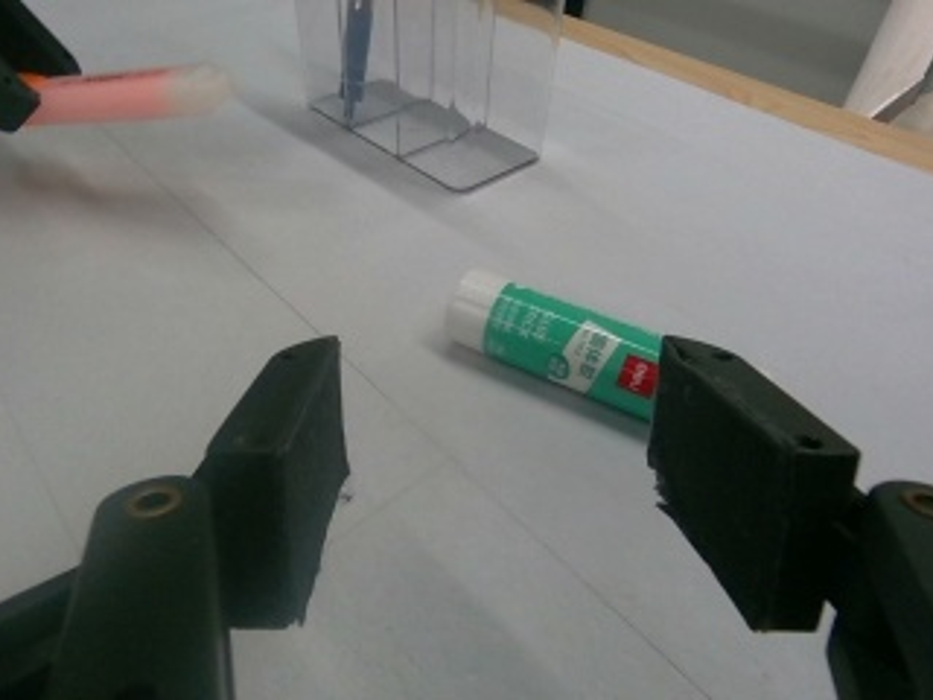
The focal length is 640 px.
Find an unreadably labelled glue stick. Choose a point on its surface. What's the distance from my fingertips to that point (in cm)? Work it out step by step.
Where the fingertips would meet: at (492, 385), depth: about 11.2 cm
Unreadably labelled glue stick: at (587, 351), depth: about 18.7 cm
Ahead = object depth - fingertip depth = 18.7 - 11.2 = 7.5 cm
Right of the fingertips: about 3.4 cm
Down from the fingertips: about -0.6 cm
Straight-line distance = sqrt(ahead^2 + right^2 + down^2) = sqrt(7.5^2 + 3.4^2 + (-0.6)^2) = 8.3 cm
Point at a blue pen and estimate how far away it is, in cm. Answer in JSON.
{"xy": [354, 59], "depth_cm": 29.6}
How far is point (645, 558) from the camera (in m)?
0.163
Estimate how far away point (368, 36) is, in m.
0.281
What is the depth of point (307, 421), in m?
0.079
